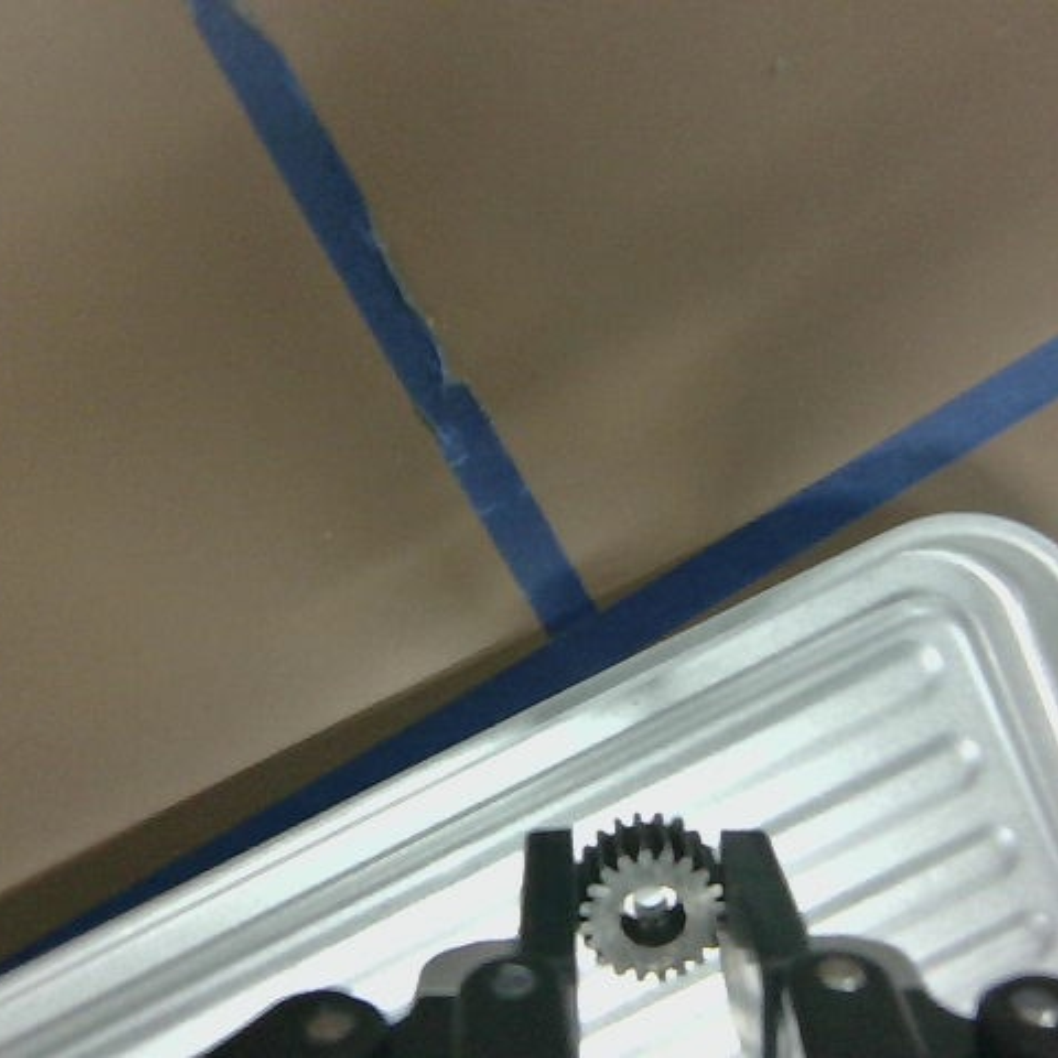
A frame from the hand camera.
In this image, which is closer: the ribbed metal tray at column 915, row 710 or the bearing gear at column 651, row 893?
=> The bearing gear.
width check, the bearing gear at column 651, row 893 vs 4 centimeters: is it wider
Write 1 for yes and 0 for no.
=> 0
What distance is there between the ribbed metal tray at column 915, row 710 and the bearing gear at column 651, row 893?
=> 7 centimeters.
